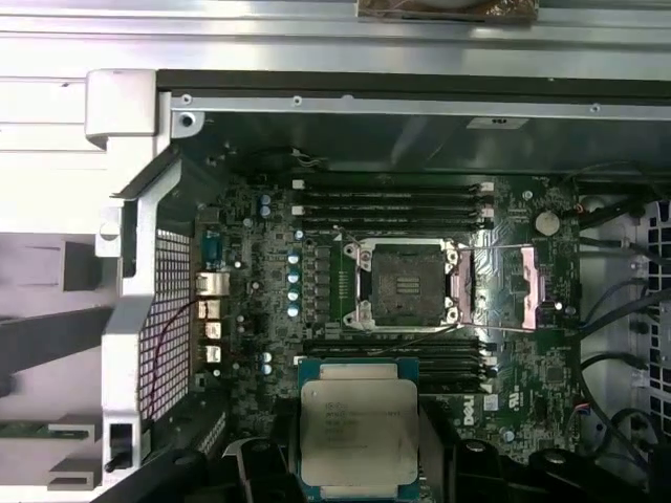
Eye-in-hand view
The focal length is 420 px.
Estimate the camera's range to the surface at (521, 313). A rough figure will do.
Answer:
About 34 centimeters.
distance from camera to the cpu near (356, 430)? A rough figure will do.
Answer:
Its depth is about 15 centimeters.
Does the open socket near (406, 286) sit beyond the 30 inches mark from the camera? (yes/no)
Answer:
no
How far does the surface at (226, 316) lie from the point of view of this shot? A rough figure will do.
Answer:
About 33 centimeters from the camera.
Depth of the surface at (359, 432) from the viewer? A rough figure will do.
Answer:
About 15 centimeters from the camera.
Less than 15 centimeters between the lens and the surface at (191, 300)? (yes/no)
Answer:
no
